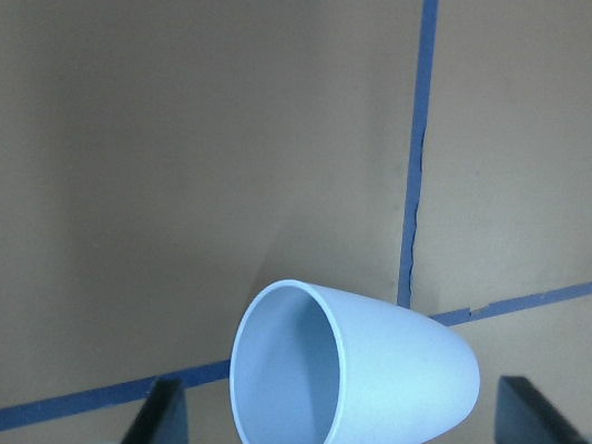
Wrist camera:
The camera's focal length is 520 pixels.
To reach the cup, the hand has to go right.
